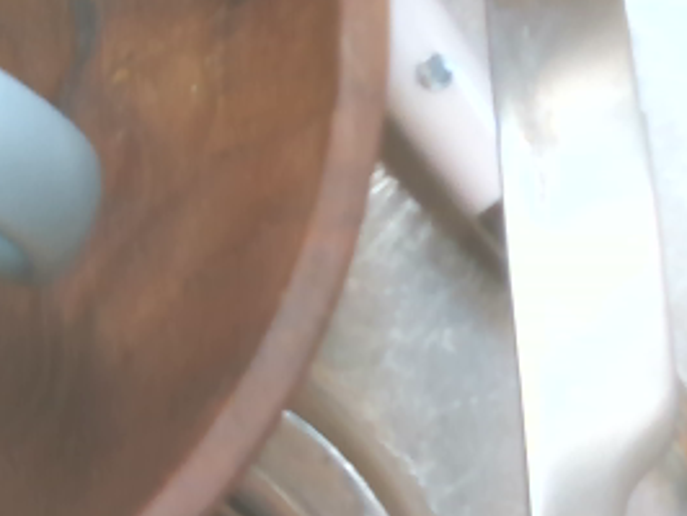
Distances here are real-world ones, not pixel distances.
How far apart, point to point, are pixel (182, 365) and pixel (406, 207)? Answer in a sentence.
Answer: My estimate is 52mm.
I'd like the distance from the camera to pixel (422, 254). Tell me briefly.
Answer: 226mm.
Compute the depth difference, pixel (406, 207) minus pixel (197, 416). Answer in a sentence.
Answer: Pixel (406, 207) is 53mm farther back.
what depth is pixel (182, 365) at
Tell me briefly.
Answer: About 189mm from the camera.
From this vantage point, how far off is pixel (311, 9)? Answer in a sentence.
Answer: The camera is 184mm from pixel (311, 9).
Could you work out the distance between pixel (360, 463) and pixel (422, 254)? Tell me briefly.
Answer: Roughly 31mm.
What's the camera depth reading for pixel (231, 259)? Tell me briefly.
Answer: Looks like 192mm.
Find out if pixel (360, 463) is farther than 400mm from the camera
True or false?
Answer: false
